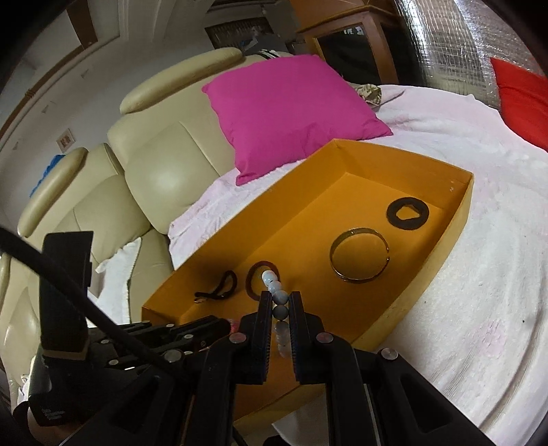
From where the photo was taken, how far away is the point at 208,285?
271 millimetres

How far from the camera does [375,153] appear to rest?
0.222 meters

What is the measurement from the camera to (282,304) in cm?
12.1

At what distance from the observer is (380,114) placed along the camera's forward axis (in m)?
0.470

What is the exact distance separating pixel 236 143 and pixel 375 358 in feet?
1.543

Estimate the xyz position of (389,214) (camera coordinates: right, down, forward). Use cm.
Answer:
(12.5, -2.9, 20.9)

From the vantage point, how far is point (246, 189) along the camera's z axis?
44.0cm

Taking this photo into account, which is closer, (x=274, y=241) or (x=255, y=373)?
(x=255, y=373)

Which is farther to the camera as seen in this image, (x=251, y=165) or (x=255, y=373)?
(x=251, y=165)

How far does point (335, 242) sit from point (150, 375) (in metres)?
0.205

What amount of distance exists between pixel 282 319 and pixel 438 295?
0.454ft

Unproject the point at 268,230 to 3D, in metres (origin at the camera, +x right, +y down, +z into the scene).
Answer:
(-0.011, -0.013, 0.275)

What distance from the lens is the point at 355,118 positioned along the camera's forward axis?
15.86 inches

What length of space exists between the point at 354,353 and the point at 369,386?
0.058 ft

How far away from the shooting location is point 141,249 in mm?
514

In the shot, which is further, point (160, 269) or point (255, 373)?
point (160, 269)

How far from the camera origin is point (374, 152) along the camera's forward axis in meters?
0.220
